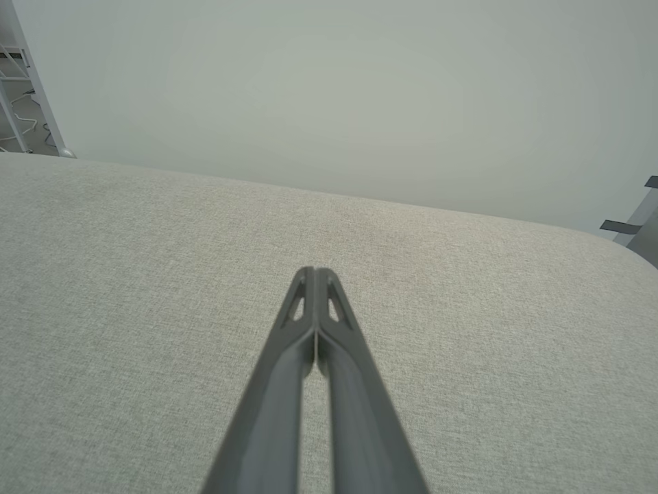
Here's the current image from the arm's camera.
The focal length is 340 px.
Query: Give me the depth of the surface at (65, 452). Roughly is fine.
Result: Approximately 18 centimeters.
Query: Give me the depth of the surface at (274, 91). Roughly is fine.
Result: Approximately 58 centimeters.
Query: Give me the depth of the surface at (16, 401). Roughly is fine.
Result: Approximately 19 centimeters.
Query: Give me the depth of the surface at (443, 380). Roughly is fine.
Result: Approximately 24 centimeters.
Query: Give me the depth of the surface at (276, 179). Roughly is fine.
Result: Approximately 68 centimeters.
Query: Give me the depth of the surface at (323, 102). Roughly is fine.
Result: Approximately 58 centimeters.
